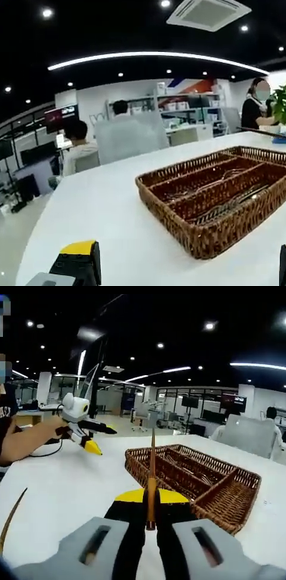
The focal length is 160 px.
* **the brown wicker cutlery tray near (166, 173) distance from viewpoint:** 39 centimetres
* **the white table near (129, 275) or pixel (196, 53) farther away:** pixel (196, 53)
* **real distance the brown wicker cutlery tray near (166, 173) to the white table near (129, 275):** 27 centimetres
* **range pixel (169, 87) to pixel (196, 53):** 194 centimetres
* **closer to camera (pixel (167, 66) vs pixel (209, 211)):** pixel (209, 211)
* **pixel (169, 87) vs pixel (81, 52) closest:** pixel (81, 52)
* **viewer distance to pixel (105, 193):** 45 centimetres
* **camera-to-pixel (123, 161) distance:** 85 centimetres
